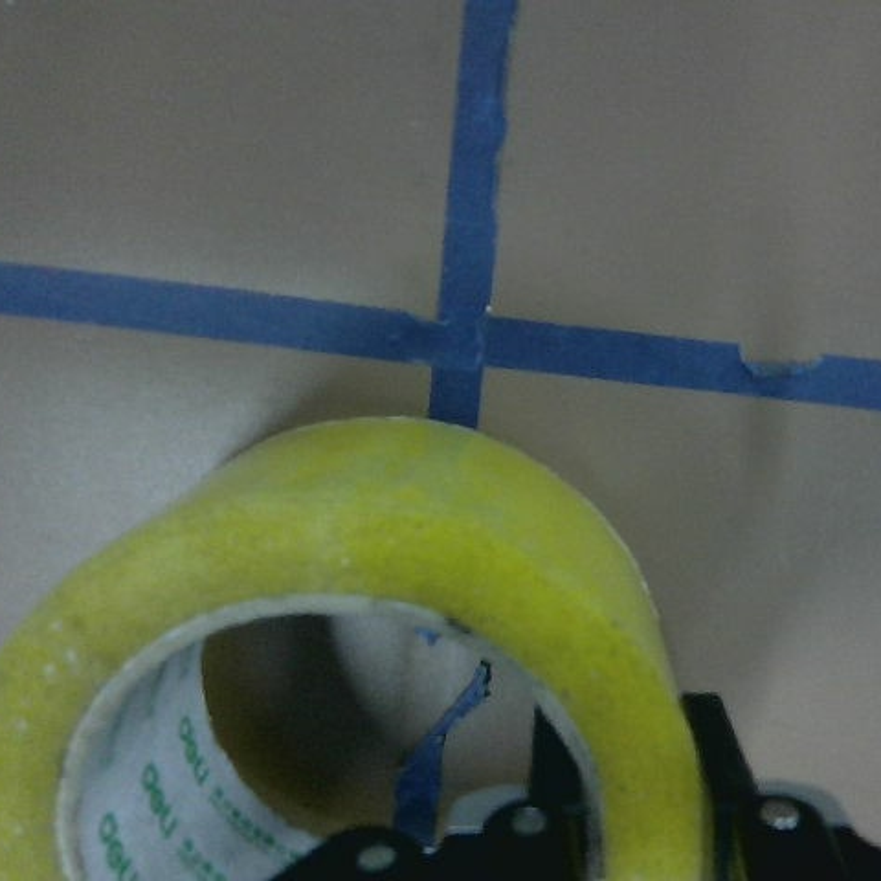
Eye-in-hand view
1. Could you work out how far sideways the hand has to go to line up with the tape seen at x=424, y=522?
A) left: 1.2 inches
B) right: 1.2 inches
A) left: 1.2 inches
